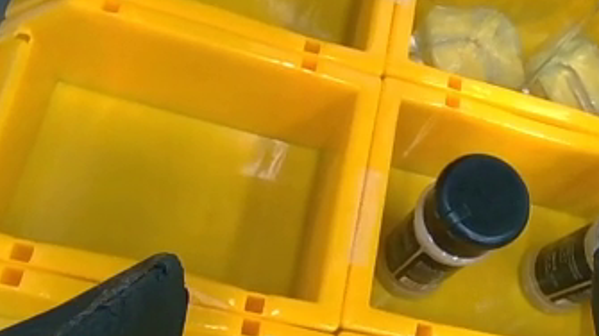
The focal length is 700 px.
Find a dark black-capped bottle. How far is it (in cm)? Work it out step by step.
Location: (472, 211)
Edge pixels: (426, 190), (472, 263)
Size in pixels = sqrt((472 - 426)^2 + (263 - 190)^2) = 86 px
Actual size: about 3.7 cm
Distance = focal length * actual size / size in pixels = 700 * 3.7 / 86 = 30.1 cm
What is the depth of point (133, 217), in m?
0.345
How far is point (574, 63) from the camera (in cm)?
39.2
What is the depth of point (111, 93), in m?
0.360
